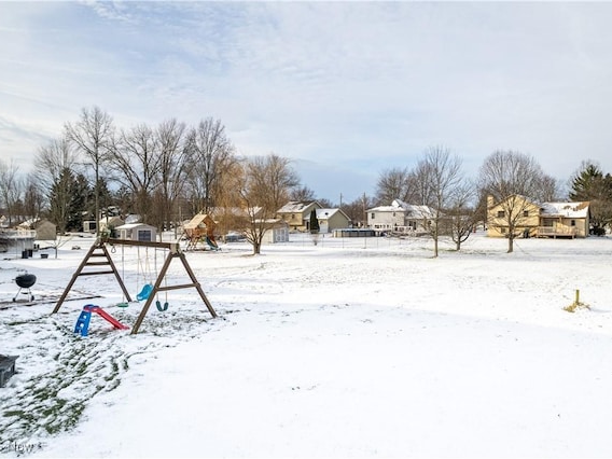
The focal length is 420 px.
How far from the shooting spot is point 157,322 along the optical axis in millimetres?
9695

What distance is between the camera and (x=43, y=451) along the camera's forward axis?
4316 mm

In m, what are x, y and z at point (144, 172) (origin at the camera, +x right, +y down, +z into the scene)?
(-22.04, -7.75, 58.00)

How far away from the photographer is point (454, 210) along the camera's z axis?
109 ft

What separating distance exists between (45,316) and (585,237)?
57.0 m

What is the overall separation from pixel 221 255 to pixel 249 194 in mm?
4947

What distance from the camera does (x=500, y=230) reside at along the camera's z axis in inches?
1981

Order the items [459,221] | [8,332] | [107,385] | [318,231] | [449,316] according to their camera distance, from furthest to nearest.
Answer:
[318,231] → [459,221] → [449,316] → [8,332] → [107,385]

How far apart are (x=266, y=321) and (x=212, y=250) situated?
26.2 meters

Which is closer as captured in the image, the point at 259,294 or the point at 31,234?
the point at 259,294

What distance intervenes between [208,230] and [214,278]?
65.2 feet

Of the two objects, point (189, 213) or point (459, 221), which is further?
point (189, 213)

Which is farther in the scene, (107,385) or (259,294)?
(259,294)

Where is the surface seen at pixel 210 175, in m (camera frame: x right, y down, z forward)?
(-13.74, -7.85, 60.82)

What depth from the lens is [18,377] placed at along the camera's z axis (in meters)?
6.34

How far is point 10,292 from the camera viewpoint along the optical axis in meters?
13.8

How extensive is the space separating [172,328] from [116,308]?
9.59 feet

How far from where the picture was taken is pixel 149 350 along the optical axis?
7646mm

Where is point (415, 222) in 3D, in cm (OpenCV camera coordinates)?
(1719, -110, 6529)

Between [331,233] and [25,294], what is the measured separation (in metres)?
55.7

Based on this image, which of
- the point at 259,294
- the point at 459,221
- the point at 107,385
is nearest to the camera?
the point at 107,385

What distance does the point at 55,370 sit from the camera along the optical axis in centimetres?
675

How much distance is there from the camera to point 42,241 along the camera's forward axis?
45.1 meters
